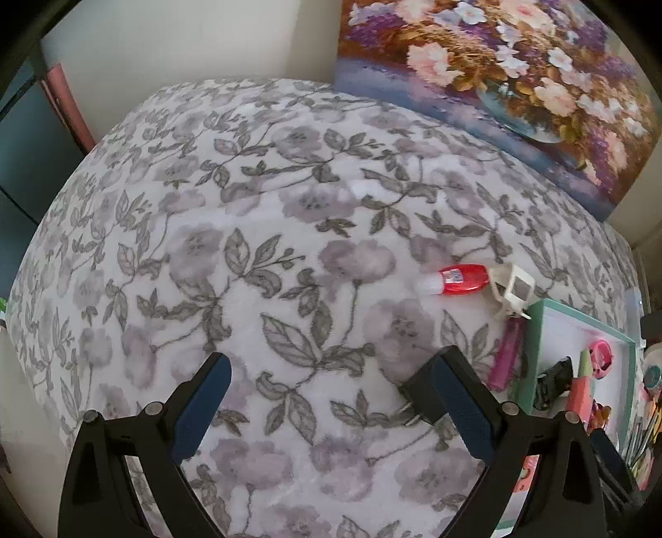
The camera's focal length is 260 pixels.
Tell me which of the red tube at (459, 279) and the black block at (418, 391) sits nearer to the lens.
black block
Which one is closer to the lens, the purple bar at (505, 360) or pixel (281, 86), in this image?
purple bar at (505, 360)
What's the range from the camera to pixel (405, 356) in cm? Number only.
19.6
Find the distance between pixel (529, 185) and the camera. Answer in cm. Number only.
28.2
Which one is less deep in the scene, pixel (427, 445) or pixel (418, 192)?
pixel (427, 445)
